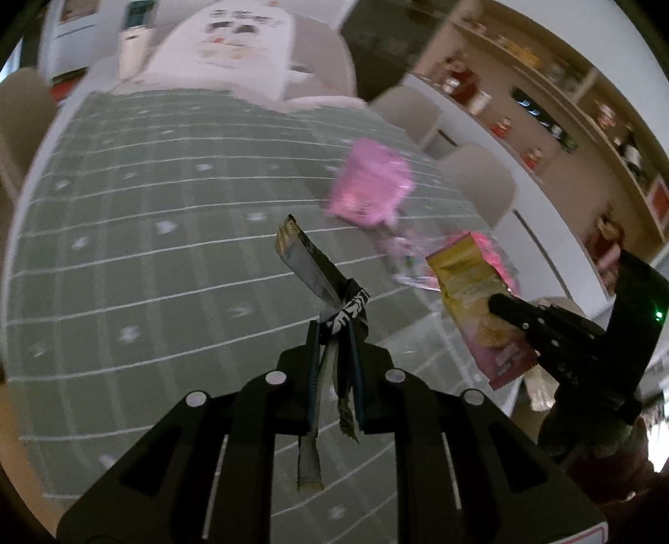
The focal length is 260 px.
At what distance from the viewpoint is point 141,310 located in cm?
16.3

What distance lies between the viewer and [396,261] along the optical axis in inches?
12.65

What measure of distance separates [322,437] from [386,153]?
305 mm

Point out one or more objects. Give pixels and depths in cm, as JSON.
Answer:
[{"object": "worktop", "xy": [146, 260], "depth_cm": 18.6}, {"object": "dark wrapper", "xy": [311, 268], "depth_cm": 13.4}]

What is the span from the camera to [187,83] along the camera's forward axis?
1.233 ft

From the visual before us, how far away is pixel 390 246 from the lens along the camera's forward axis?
1.046 ft

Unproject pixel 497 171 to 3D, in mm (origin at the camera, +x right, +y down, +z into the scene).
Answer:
(720, -415, 894)

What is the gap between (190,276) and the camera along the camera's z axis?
20.0cm

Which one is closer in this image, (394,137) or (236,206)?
(236,206)

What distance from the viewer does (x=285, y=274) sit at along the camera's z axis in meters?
0.246

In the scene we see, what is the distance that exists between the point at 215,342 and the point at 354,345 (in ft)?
0.444

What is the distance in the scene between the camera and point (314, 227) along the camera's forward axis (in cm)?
29.8

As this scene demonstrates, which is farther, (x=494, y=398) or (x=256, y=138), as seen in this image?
(x=256, y=138)

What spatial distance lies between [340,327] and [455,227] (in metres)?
0.454

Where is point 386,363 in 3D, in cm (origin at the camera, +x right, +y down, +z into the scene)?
(2.0, 3.5, 8.7)

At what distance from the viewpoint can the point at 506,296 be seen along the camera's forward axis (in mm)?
175

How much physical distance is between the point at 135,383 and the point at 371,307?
235 mm

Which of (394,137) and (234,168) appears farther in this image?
(394,137)
